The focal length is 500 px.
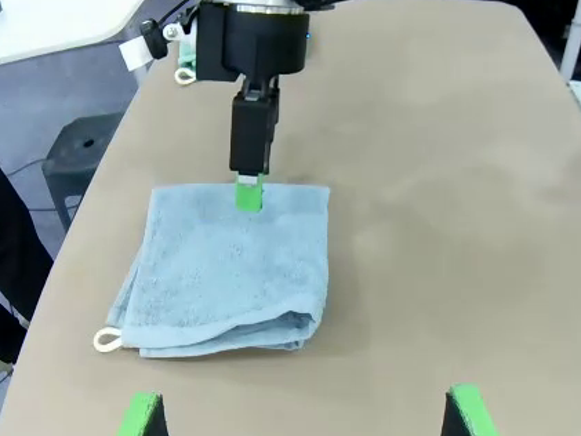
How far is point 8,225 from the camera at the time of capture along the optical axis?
0.920m

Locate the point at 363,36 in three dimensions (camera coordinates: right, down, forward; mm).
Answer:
(108, -275, 719)

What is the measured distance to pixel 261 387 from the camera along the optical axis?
367 millimetres

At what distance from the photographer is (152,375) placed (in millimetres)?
381

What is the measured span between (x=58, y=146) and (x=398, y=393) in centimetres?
136.1

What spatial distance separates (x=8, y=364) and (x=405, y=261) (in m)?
1.452

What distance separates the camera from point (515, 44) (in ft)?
2.255

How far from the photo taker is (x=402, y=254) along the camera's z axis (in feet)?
1.442

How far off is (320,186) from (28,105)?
8.190 ft

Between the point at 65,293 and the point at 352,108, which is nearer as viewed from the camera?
the point at 65,293

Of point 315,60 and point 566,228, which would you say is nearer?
point 566,228

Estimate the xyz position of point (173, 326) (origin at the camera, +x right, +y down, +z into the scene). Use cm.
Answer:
(-10.0, 9.1, 41.1)

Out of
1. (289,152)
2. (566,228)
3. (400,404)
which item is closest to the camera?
(400,404)

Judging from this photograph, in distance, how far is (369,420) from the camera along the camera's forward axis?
13.41 inches

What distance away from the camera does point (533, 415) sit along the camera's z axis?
0.325 meters

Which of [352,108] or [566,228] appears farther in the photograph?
[352,108]

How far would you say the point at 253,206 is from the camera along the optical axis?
1.425 ft

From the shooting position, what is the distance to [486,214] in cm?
46.3

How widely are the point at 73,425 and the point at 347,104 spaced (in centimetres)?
46.3

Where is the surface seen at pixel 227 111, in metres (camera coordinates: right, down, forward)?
(-0.079, -0.134, 0.614)

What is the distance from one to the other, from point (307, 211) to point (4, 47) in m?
0.826

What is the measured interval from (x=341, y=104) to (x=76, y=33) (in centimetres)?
59.6

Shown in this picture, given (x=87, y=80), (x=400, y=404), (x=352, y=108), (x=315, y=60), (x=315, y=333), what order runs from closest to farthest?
(x=400, y=404) → (x=315, y=333) → (x=352, y=108) → (x=315, y=60) → (x=87, y=80)
